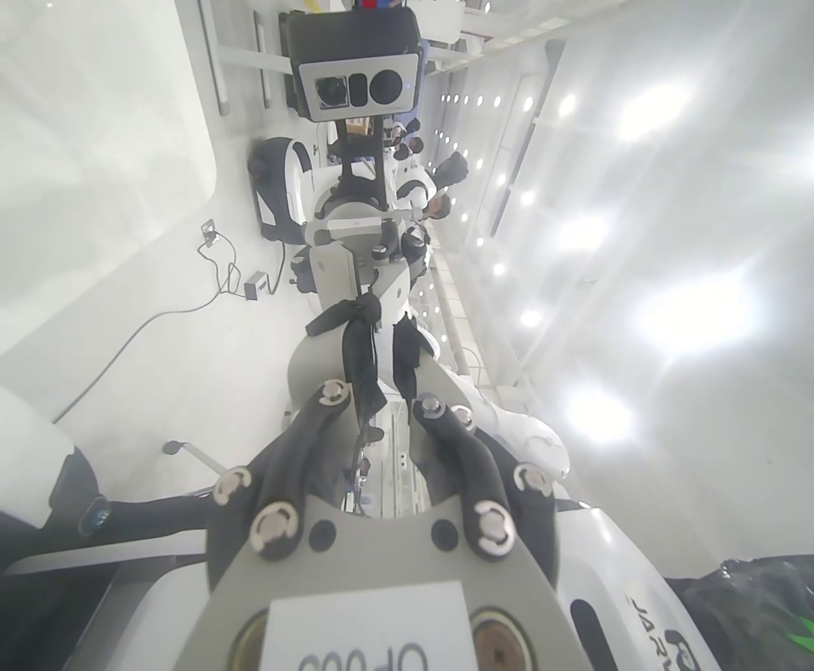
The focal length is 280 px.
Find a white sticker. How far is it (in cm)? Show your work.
Pixel: (416, 628)
Opposite edges: (267, 626), (469, 626)
Apparent size = 469 - 267 = 202 px
True size ~ 3.2 cm
Distance = focal length * true size / apparent size = 280 * 3.2 / 202 = 4.4 cm
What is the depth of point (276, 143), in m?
1.822
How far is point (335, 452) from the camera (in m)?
0.080
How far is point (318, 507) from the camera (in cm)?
6.3
